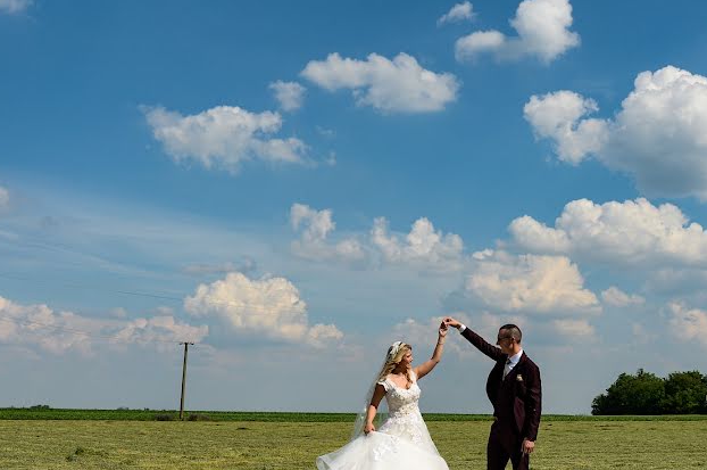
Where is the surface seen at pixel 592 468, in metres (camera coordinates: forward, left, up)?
(21.38, -6.34, -6.19)

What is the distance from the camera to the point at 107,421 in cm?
6262

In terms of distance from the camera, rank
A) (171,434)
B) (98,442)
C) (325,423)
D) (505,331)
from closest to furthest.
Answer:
(505,331) < (98,442) < (171,434) < (325,423)

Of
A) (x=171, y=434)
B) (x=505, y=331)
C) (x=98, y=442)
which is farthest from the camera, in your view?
(x=171, y=434)

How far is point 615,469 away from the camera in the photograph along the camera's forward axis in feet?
67.6

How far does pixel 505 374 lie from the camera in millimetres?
10447

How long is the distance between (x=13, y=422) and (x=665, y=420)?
55.7 metres

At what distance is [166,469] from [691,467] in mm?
13849

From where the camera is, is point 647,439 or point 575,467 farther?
point 647,439

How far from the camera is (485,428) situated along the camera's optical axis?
187 ft

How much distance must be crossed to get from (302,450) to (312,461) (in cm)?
590

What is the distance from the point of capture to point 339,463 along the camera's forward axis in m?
10.5

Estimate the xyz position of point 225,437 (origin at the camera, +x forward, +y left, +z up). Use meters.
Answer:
(40.84, 6.23, -9.95)

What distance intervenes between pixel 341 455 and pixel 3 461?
16.8m

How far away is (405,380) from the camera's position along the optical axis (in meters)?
10.7

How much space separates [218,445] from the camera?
33750mm

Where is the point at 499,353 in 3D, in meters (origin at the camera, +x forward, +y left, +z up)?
(10.47, -1.88, -1.53)

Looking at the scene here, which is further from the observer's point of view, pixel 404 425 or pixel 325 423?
pixel 325 423

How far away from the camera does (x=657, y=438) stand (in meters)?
38.0

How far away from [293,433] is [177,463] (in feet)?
77.1

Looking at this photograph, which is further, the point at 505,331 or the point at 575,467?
the point at 575,467

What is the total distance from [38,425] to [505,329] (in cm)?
4901

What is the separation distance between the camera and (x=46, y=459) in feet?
82.1
